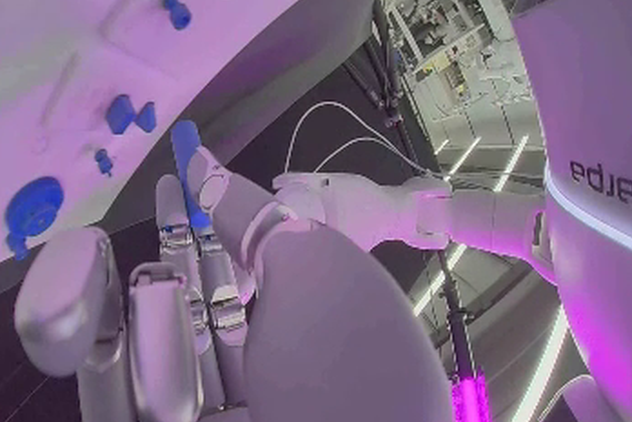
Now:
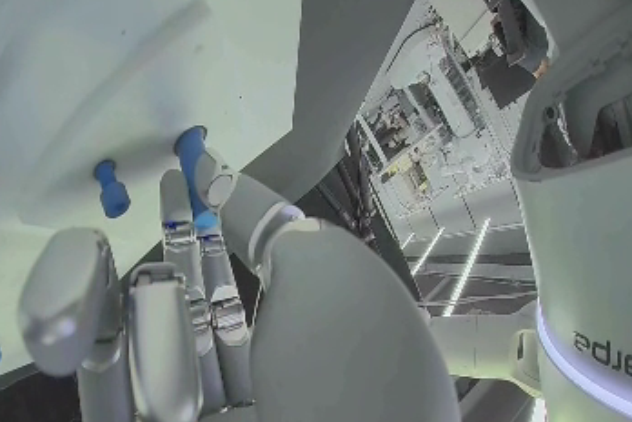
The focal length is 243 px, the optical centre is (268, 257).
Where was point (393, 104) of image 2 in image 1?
out of view
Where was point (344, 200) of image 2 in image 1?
[371, 80]
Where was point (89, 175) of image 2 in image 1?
[159, 2]
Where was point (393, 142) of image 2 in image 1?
[429, 39]
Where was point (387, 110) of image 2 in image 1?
[424, 3]
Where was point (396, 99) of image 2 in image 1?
out of view
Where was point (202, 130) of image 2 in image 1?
out of view
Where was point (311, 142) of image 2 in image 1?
[335, 8]
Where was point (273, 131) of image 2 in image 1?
out of view
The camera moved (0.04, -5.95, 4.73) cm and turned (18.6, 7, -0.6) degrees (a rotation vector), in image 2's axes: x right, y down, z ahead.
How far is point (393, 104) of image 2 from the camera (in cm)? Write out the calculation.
Same point in image 1: out of view, so can't triangulate
Depth by eye ~ 279.6 cm
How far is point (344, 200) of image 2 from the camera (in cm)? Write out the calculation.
Same point in image 1: (371, 80)
Lens distortion: too large to triangulate
Depth by eye ~ 69.3 cm
